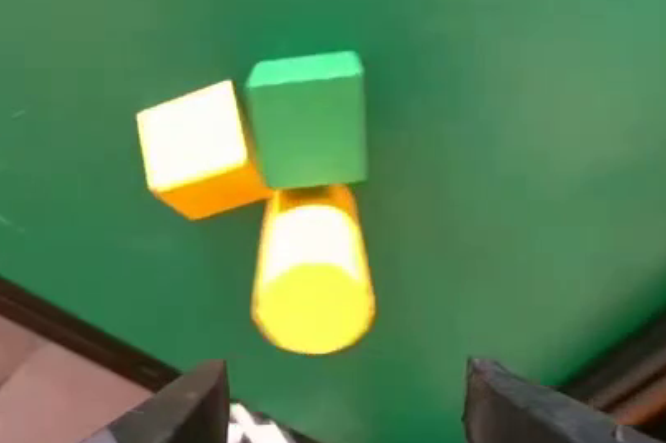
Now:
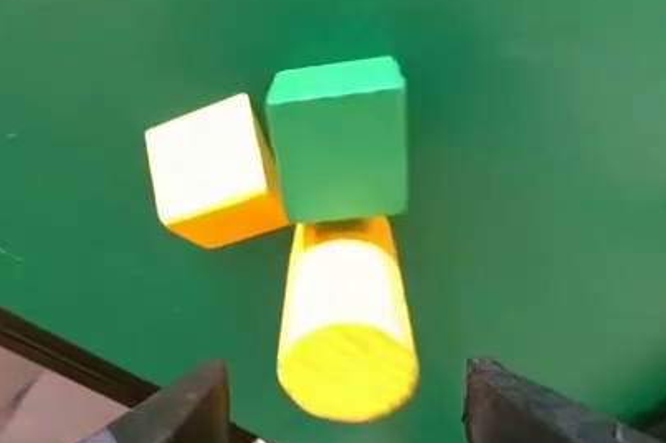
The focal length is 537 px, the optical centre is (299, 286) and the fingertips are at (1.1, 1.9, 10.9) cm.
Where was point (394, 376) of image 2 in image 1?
[354, 312]
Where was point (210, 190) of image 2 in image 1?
[197, 163]
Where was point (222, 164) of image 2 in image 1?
[208, 139]
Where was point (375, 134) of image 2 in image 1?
[339, 113]
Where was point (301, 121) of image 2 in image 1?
[277, 102]
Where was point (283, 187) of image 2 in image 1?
[261, 157]
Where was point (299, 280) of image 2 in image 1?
[275, 237]
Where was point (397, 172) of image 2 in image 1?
[357, 146]
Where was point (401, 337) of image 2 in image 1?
[361, 275]
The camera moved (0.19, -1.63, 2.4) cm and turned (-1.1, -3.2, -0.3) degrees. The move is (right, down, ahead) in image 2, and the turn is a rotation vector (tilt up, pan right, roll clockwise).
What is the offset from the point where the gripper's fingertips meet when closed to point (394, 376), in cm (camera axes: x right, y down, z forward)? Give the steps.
Match in image 1: (354, 312)
Lens distortion: small
Without the rotation = (354, 312) rotated by (1.1, 3.2, 0.3) degrees = (384, 302)
Shift in y = 302 − 376 = -74 px
Pixels from centre = 302 − 286 = 16 px
Depth = (focal length × move down − pixels from centre × move ahead) / shift = (537 × (-1.63) − 16 × 2.4) / (-74) = (-875.31 − 38.4) / (-74) = -913.71 / (-74) = 12.3 cm
Right of the camera = (x − centre x) × depth / focal length = (394 − 299) × 12.3 / 537 = 2.2 cm
Down from the camera = (y − centre y) × depth / focal length = (376 − 286) × 12.3 / 537 = 2.1 cm
From the fingertips = (right, down, depth) − fingertips = (2.2, 2.1, 12.3) − (1.1, 1.9, 10.9) = (1.1, 0.2, 1.4) cm
Between the fingers? maybe
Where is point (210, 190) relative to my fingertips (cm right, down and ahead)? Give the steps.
Match in image 1: (197, 163)
Lens distortion: small
Without the rotation = (197, 163) rotated by (1.1, 3.2, 0.3) degrees = (228, 153)
Shift in y = 153 − 190 = -37 px
Pixels from centre = 153 − 286 = -133 px
Depth = (focal length × move down − pixels from centre × move ahead) / shift = (537 × (-1.63) − (-133) × 2.4) / (-37) = (-875.31 − (-319.2)) / (-37) = -556.11 / (-37) = 15.0 cm
Right of the camera = (x − centre x) × depth / focal length = (210 − 299) × 15.0 / 537 = -2.5 cm
Down from the camera = (y − centre y) × depth / focal length = (190 − 286) × 15.0 / 537 = -2.7 cm
From the fingertips = (right, down, depth) − fingertips = (-2.5, -2.7, 15.0) − (1.1, 1.9, 10.9) = (-3.6, -4.6, 4.1) cm
Between the fingers? no
